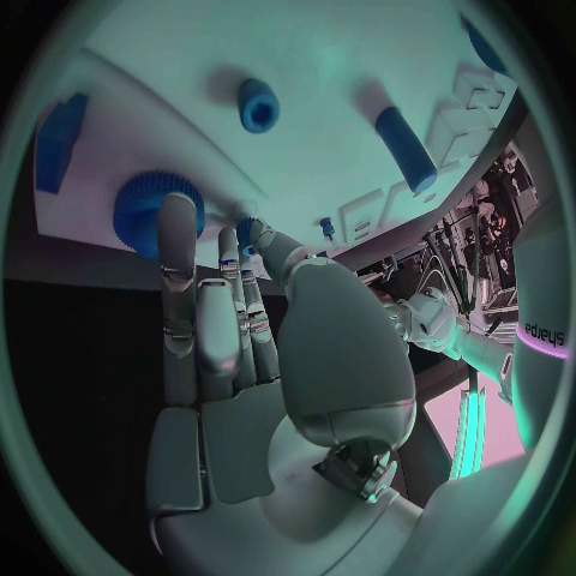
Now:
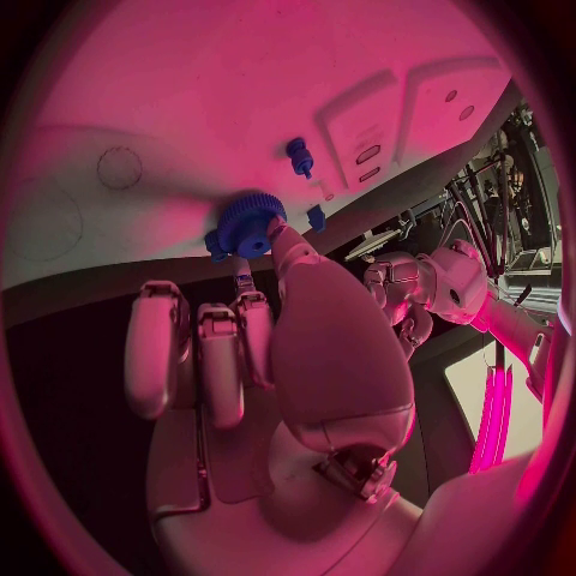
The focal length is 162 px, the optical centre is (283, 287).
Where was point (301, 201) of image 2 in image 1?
[316, 247]
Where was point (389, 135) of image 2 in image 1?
[376, 216]
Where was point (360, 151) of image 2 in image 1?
[358, 225]
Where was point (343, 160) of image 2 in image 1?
[348, 229]
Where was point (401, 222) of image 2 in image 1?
[384, 266]
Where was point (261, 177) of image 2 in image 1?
[302, 233]
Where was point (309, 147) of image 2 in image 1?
[332, 223]
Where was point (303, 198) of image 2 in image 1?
[317, 246]
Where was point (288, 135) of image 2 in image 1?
[324, 216]
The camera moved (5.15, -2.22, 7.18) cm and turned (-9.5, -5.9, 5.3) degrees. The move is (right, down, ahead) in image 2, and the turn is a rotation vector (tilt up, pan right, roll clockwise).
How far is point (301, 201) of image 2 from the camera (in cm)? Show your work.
In image 1: (316, 247)
Lens distortion: too large to triangulate
Depth ~ 16.5 cm
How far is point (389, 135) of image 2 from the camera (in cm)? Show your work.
In image 1: (376, 216)
Lens distortion: too large to triangulate
Depth ~ 9.0 cm
